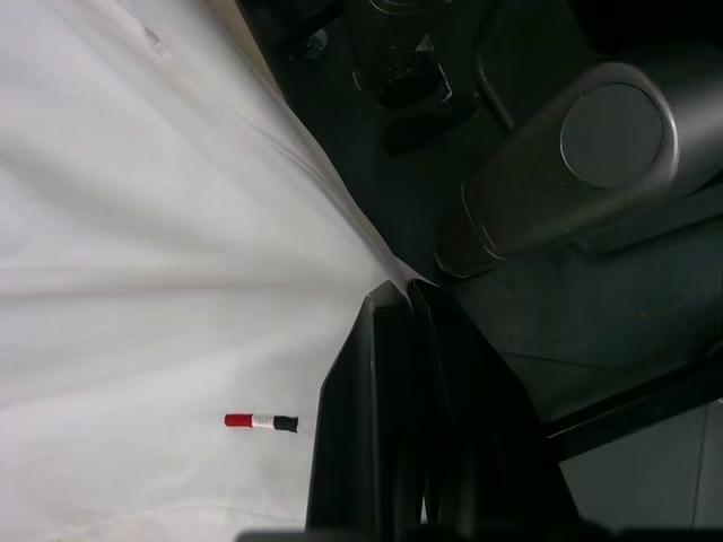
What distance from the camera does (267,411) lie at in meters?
0.110

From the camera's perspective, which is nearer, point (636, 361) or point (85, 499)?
point (85, 499)

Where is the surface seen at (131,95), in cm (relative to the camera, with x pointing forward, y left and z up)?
(11.2, 5.7, 4.5)

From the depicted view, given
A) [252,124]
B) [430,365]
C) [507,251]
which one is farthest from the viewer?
[507,251]

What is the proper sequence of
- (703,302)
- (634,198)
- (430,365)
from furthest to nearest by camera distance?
(703,302) > (634,198) > (430,365)

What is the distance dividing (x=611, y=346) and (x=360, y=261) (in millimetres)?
878

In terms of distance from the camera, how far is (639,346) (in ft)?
2.685

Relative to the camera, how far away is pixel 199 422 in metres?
0.112

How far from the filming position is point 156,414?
0.372ft

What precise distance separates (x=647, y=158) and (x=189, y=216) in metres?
0.230

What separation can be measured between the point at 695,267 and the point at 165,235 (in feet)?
3.194

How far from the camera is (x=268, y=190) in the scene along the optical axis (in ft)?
0.345

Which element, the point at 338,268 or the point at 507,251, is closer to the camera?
the point at 338,268

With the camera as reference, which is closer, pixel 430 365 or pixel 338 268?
pixel 430 365

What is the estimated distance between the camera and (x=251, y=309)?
0.110 meters

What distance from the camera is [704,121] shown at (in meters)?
0.214

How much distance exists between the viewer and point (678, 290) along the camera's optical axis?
2.680ft

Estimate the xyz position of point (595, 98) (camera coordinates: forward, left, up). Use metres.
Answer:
(0.235, -0.127, 0.094)

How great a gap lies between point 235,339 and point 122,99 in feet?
0.223

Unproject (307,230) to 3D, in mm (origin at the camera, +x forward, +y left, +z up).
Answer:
(104, 12, 10)

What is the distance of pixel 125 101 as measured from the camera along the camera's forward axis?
0.113 meters

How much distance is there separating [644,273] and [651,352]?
0.148 m

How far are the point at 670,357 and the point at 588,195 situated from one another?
2.413 ft
